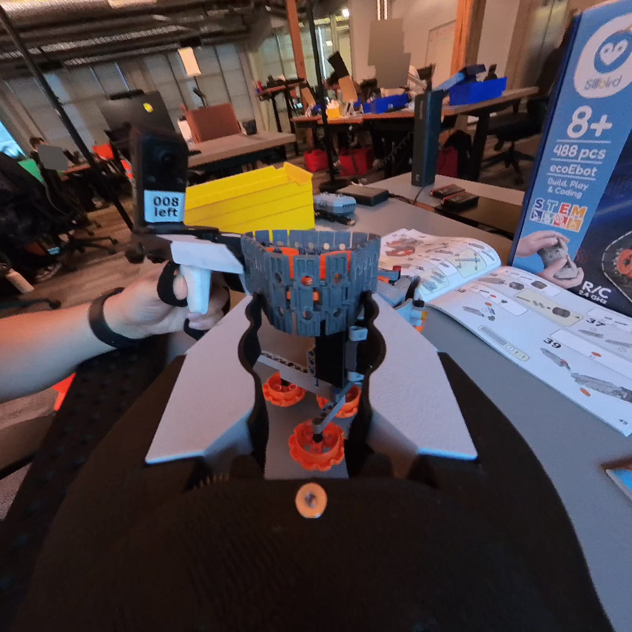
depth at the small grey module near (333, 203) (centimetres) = 54.9
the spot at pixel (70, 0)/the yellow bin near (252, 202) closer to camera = yellow bin near (252, 202)
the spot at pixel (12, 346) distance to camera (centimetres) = 28.9
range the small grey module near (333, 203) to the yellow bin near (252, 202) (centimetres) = 16.7
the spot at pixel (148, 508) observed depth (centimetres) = 5.3
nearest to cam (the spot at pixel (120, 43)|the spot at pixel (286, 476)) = spot at pixel (286, 476)
